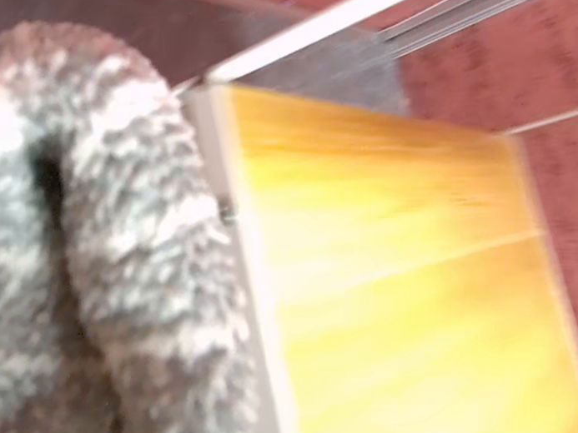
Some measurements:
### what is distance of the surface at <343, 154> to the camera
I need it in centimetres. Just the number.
21

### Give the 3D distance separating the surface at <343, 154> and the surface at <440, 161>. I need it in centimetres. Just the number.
9

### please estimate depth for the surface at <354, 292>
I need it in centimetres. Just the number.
20

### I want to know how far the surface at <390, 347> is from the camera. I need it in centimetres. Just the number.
21

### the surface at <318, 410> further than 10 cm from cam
Yes.

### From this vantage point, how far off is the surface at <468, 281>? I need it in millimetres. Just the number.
280

